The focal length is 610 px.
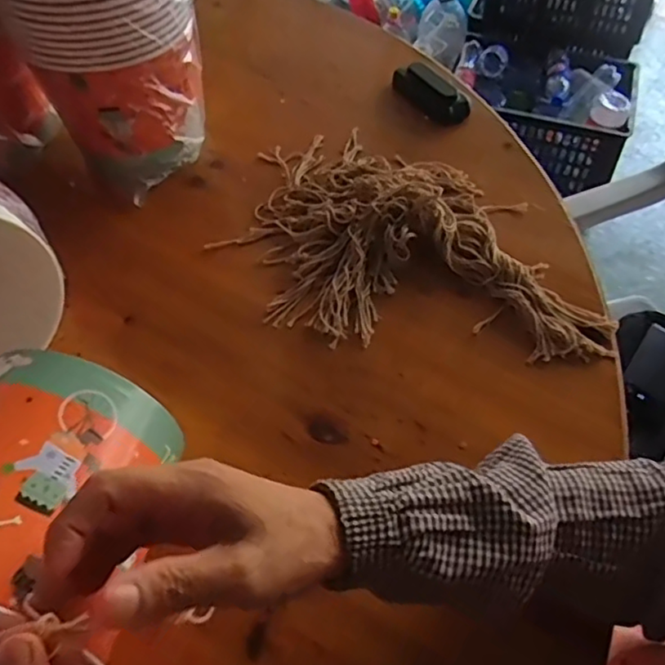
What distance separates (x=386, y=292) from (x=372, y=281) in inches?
0.64

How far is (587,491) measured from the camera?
336 millimetres

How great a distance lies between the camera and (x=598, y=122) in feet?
4.735

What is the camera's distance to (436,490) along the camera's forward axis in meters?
0.315

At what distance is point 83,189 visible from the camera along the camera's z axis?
2.116 ft

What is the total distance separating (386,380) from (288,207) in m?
0.216

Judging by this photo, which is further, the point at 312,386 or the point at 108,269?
the point at 108,269

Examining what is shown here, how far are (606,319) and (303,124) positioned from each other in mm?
414

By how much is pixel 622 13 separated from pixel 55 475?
1.785 metres

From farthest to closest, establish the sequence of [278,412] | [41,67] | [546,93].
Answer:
1. [546,93]
2. [41,67]
3. [278,412]

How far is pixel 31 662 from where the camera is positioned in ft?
0.761

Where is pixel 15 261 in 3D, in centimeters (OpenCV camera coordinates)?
(-29.6, -6.8, 59.3)

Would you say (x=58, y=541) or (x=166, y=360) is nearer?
(x=58, y=541)

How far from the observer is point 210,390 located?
50.0 cm

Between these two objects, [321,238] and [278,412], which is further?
[321,238]

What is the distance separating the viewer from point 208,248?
591mm

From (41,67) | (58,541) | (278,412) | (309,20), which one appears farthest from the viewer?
(309,20)

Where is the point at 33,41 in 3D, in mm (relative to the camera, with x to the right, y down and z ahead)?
(-249, -244, 518)

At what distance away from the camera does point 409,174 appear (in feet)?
2.009

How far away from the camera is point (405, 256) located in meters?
0.555

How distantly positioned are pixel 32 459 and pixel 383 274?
32.7 centimetres

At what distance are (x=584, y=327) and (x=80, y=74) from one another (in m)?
0.493

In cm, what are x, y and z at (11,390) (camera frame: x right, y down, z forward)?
(-17.3, 3.1, 34.6)
